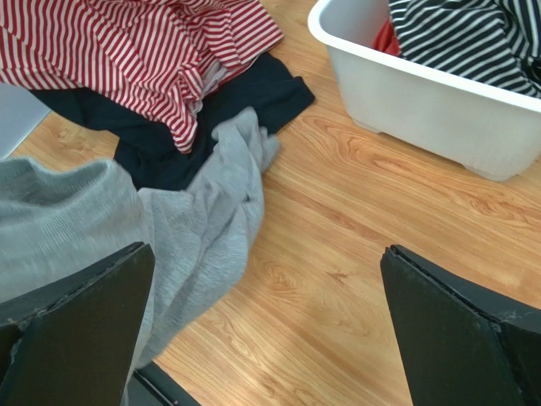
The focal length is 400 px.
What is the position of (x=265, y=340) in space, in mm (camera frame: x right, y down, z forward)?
(-6, 156, 450)

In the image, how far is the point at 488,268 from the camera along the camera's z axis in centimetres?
42.9

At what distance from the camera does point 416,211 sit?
1.558ft

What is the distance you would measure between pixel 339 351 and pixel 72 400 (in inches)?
14.75

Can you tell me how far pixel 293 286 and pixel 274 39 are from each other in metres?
0.397

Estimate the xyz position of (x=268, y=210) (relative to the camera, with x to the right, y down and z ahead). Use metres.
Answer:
(-0.003, 0.010, 0.522)

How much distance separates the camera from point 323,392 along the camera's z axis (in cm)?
41.3

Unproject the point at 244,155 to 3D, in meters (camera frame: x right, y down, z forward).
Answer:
(-0.032, -0.059, 0.490)

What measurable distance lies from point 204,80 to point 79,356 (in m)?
0.571

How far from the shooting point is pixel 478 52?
372 millimetres

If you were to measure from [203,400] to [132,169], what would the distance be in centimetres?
33.5

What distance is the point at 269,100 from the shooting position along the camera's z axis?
1.882 ft

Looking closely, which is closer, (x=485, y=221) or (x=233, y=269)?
(x=233, y=269)

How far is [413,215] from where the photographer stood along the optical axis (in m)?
0.474

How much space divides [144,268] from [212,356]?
0.349 metres

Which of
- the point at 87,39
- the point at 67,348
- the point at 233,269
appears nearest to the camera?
the point at 67,348

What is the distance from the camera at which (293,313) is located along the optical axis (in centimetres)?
45.6

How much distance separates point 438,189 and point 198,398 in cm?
36.8

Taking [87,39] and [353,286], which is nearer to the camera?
[353,286]

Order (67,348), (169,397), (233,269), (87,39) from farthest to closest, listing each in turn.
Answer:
(87,39), (169,397), (233,269), (67,348)

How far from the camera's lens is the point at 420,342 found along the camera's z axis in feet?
0.362

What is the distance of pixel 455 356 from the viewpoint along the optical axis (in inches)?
3.53
